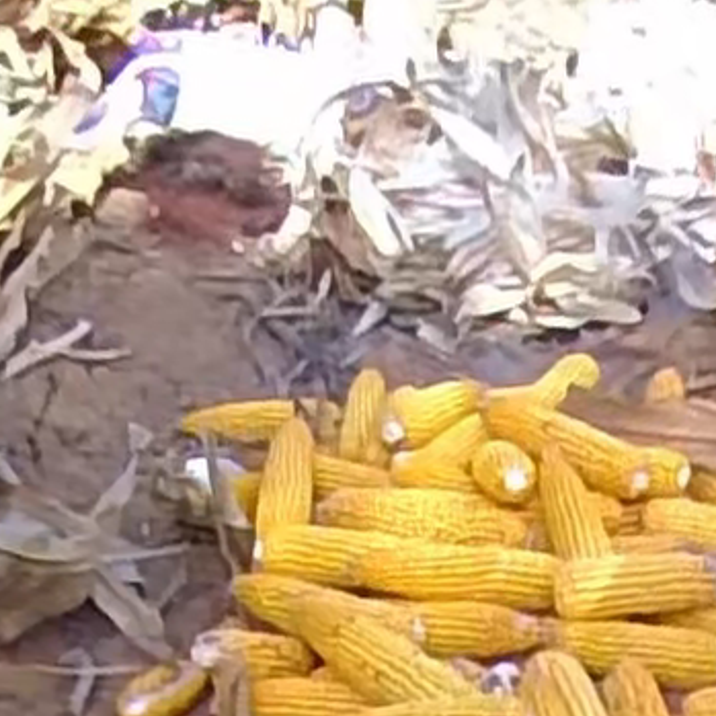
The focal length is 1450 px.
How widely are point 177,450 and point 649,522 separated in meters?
0.606

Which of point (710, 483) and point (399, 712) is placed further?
point (710, 483)

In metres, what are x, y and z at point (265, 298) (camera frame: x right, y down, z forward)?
(-0.129, -0.083, 2.073)

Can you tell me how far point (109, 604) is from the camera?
3.950 ft

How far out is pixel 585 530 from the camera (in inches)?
53.09

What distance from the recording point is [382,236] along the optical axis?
2062mm

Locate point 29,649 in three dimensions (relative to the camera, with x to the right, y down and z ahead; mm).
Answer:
(-292, 261, 1306)

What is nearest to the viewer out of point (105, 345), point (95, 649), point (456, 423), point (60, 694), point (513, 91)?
point (60, 694)

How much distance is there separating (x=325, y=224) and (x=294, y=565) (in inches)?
35.98

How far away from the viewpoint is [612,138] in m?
2.271

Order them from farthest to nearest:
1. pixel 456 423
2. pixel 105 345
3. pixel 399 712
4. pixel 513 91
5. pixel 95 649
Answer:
pixel 513 91 > pixel 105 345 > pixel 456 423 > pixel 95 649 > pixel 399 712

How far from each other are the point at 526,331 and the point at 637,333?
0.151 m

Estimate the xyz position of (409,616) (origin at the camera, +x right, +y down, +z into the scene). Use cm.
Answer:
(4.2, 21.6, 119.8)

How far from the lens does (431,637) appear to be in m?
1.184

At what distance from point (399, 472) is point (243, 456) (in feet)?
0.597

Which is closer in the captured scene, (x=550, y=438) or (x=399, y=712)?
(x=399, y=712)

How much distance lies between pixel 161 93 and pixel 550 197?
82.6cm

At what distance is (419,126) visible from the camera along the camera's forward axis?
2.301 m

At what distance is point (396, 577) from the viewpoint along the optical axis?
1236mm

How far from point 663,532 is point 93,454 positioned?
26.16 inches

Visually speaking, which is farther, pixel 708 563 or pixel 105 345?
pixel 105 345

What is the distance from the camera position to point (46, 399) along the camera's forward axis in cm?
171.1

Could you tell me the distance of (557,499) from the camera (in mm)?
1335
